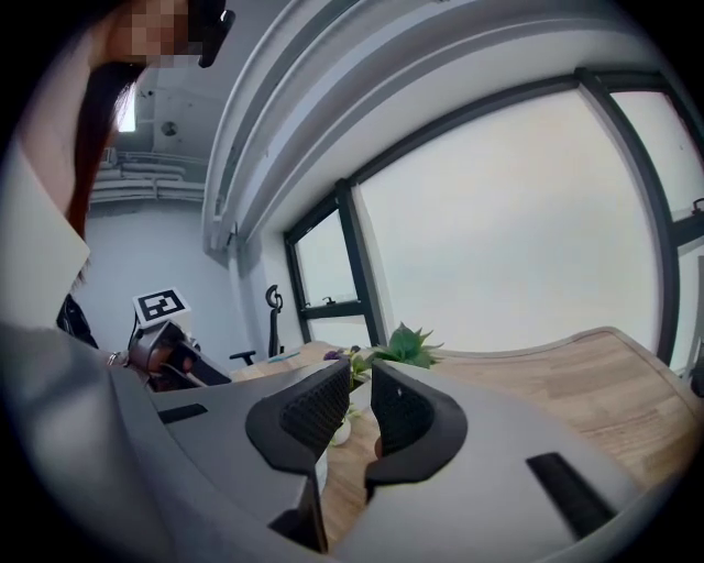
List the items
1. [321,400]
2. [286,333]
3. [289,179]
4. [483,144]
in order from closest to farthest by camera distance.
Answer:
[321,400], [483,144], [289,179], [286,333]

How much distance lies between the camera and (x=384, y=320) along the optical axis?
1.046 meters

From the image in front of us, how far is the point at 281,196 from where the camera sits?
3.763ft

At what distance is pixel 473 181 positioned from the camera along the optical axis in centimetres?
64.1

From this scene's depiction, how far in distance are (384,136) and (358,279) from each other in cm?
85.8

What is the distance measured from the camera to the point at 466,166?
0.643 metres

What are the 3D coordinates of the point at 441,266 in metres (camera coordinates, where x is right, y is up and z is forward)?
(0.424, 0.070, 0.805)

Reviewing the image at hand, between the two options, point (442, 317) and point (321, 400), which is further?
point (442, 317)

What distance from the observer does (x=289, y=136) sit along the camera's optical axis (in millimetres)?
794

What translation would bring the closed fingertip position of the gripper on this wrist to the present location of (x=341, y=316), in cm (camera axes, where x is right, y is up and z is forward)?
(-12.9, -22.0, 113.1)

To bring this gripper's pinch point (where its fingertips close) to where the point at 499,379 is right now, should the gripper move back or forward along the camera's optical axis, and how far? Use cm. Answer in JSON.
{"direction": "forward", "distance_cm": 15.6}

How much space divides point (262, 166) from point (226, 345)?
81.97 inches

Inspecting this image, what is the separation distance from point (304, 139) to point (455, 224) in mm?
1045

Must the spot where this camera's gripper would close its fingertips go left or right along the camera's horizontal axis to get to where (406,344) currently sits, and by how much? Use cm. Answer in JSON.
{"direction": "right", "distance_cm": 10.2}

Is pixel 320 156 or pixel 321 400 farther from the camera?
pixel 320 156

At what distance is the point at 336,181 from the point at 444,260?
0.894 meters

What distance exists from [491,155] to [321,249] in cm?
128.8

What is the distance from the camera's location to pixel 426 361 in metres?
0.250

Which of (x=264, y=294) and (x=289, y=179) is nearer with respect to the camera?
(x=289, y=179)

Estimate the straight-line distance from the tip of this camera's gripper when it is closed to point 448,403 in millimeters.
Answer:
68

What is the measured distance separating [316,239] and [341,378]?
1.411 m

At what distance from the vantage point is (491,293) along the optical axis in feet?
2.162

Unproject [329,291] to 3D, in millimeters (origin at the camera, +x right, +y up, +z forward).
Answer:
(-250, -99, 1367)

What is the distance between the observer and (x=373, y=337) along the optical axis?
3.303 feet

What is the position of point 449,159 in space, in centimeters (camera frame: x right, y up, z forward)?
(46.7, 62.6, 69.1)

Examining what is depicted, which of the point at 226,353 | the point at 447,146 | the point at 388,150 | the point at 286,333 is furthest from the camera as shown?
the point at 226,353

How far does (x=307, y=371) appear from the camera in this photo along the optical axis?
0.282 ft
